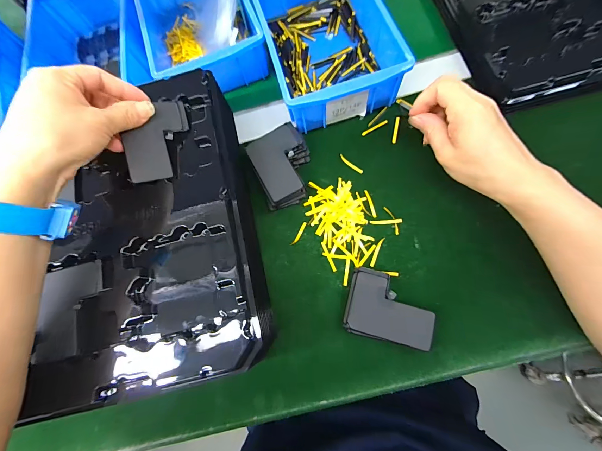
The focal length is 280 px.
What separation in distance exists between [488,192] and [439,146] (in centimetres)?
6.1

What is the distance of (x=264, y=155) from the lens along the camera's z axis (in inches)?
12.16

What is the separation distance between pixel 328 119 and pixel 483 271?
230 mm

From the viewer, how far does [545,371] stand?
817 millimetres

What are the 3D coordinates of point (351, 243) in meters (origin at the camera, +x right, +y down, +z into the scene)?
(0.054, 0.019, 0.297)

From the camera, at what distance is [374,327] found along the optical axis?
26.5 cm

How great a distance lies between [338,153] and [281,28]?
0.20 meters

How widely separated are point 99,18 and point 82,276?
15.77 inches

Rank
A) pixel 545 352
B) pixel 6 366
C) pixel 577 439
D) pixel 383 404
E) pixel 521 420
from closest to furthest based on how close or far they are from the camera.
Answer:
1. pixel 6 366
2. pixel 545 352
3. pixel 383 404
4. pixel 577 439
5. pixel 521 420

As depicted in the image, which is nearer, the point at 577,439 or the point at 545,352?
the point at 545,352

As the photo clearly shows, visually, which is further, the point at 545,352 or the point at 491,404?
the point at 491,404

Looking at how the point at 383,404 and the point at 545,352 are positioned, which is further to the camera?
the point at 383,404

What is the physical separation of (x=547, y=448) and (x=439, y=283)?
0.95 meters

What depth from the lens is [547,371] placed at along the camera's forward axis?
814 millimetres

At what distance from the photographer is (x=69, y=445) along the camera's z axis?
276 millimetres

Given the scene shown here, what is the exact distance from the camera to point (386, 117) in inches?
13.06

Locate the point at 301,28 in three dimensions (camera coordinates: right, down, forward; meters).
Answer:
(0.001, -0.267, 0.378)

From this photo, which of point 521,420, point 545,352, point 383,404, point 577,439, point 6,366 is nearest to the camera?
point 6,366

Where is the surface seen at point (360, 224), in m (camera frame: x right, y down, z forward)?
(0.064, -0.001, 0.302)

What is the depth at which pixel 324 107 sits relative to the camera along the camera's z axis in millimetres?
299

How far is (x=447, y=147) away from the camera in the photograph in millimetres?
256

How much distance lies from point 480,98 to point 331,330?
0.25m

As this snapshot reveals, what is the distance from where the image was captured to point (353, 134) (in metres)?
0.33
